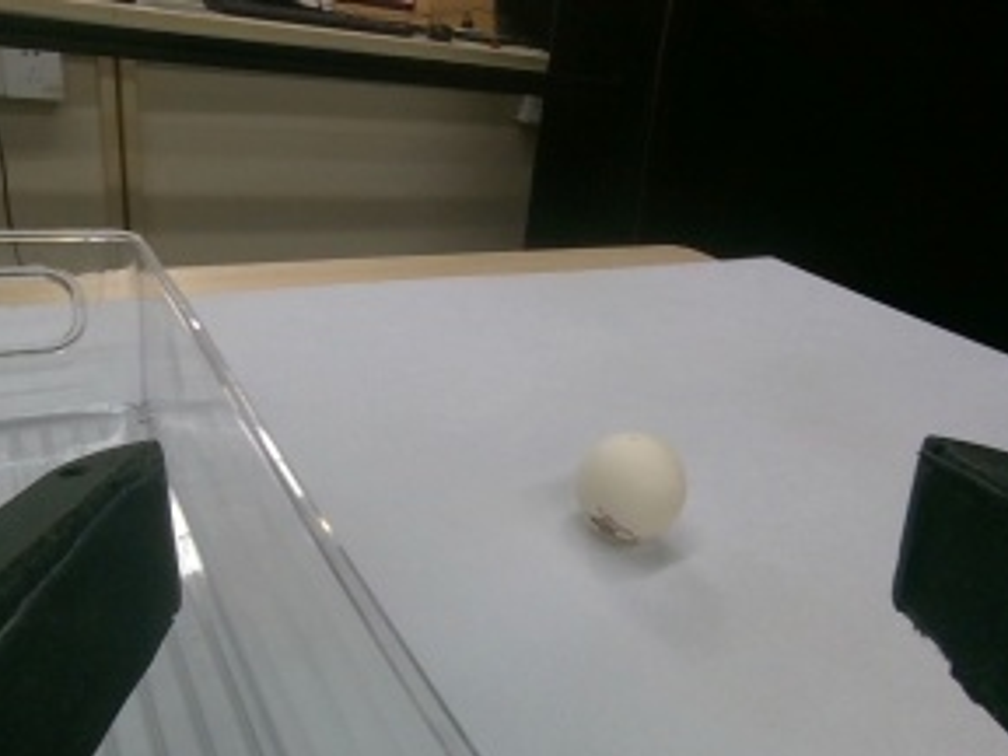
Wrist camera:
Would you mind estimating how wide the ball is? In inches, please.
1.5 inches.
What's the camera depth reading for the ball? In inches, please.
10.2 inches.
